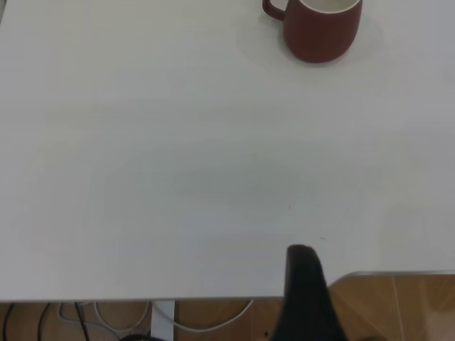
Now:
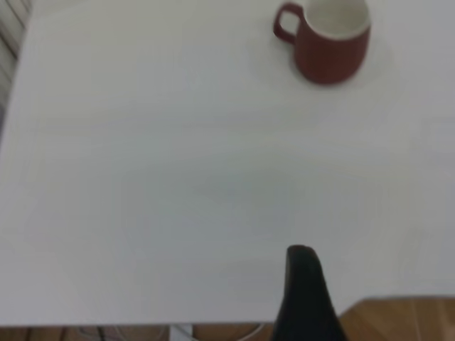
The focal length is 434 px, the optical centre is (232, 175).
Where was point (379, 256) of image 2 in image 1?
[367, 232]
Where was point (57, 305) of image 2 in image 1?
[43, 281]
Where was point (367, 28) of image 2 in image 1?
[359, 2]
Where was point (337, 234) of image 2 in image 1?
[325, 211]
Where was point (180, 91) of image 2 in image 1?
[169, 68]
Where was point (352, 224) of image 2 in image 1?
[340, 201]
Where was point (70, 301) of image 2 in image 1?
[56, 277]
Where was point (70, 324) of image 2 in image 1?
[56, 300]
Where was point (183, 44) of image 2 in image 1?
[172, 21]
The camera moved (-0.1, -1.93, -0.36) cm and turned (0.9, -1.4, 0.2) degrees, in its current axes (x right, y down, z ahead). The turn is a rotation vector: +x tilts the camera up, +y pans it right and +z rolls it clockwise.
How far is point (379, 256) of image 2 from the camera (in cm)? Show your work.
Match in image 1: (367, 232)
Lens distortion: small
Without the rotation = (367, 232) rotated by (-0.9, 1.4, -0.2) degrees = (379, 239)
Parallax in y = 239 - 256 = -17 px
Pixels from centre = 239 - 175 = 64 px
Depth = (focal length * move down - pixels from centre * move ahead) / parallax = (434 * (-1.93) - 64 * (-0.36)) / (-17) = (-837.62 - (-23.04)) / (-17) = -814.58 / (-17) = 47.9 cm
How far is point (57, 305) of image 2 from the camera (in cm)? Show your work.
Match in image 1: (43, 281)
Lens distortion: small
Without the rotation = (43, 281) rotated by (-0.9, 1.4, -0.2) degrees = (55, 288)
Parallax in y = 288 - 305 = -17 px
Pixels from centre = 288 - 175 = 113 px
Depth = (focal length * move down - pixels from centre * move ahead) / parallax = (434 * (-1.93) - 113 * (-0.36)) / (-17) = (-837.62 - (-40.68)) / (-17) = -796.94 / (-17) = 46.9 cm
